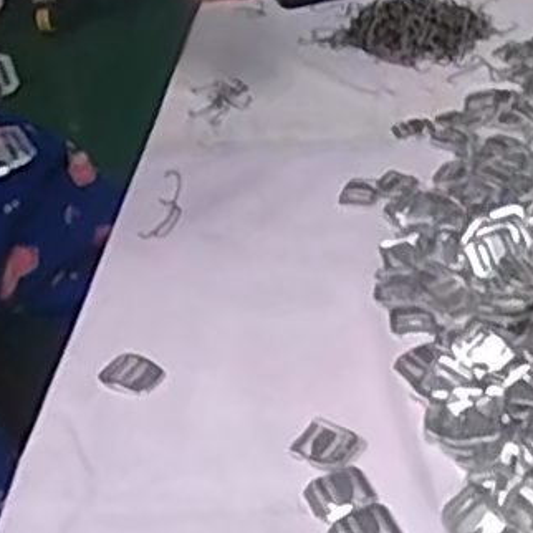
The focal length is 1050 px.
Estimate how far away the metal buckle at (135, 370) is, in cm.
67.9
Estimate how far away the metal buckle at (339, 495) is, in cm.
59.6
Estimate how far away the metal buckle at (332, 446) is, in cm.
62.0
